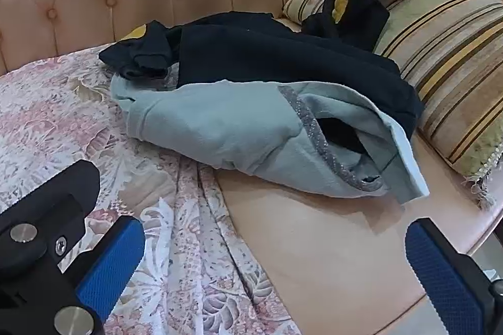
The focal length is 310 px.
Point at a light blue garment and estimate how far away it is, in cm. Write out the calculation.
Location: (258, 129)
Edges: (263, 178), (277, 83)
Size in the image = sqrt((277 - 263)**2 + (178 - 83)**2) = 96 px
True size ~ 11.0 cm
Distance from the camera = focal length * true size / size in the image = 310 * 11.0 / 96 = 35.5 cm
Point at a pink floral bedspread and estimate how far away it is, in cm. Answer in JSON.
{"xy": [201, 333], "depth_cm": 22.8}
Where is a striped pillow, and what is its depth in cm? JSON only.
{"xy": [487, 72], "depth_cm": 38.8}
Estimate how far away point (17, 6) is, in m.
0.460
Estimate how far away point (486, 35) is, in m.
0.411
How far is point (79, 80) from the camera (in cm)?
47.7
